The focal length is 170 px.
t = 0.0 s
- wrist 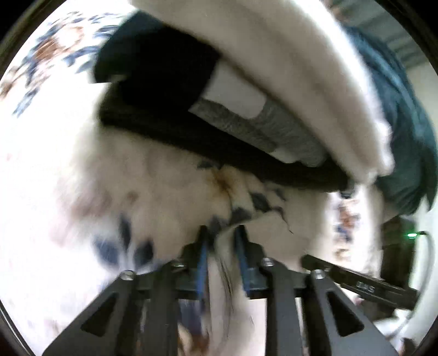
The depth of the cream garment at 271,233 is 156 millimetres.
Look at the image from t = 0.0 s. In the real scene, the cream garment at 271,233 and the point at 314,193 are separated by 103 millimetres, point to point.
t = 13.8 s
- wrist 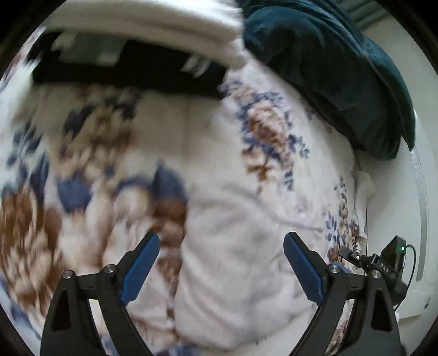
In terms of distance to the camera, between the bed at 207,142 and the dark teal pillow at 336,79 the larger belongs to the dark teal pillow.
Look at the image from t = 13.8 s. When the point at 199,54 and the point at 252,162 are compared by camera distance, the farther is the point at 252,162.
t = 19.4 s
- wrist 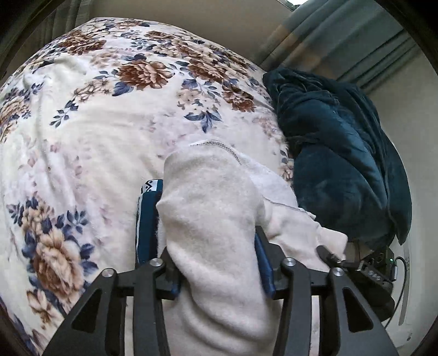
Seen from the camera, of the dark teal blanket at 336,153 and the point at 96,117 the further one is the dark teal blanket at 336,153.
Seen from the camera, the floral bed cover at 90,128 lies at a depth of 230 millimetres.
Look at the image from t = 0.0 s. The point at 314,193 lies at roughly 208 millimetres from the camera.
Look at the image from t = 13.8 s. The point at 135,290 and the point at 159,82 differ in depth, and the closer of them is the point at 135,290.
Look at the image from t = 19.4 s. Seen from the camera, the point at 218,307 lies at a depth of 66 millimetres.
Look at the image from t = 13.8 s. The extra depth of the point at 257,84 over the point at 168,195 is 112 millimetres.
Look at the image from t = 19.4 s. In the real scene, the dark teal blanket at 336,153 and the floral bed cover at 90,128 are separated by 581 millimetres, point to point.
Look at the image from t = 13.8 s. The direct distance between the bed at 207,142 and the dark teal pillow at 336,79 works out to 395 millimetres.
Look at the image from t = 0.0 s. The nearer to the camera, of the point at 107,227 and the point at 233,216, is the point at 107,227.
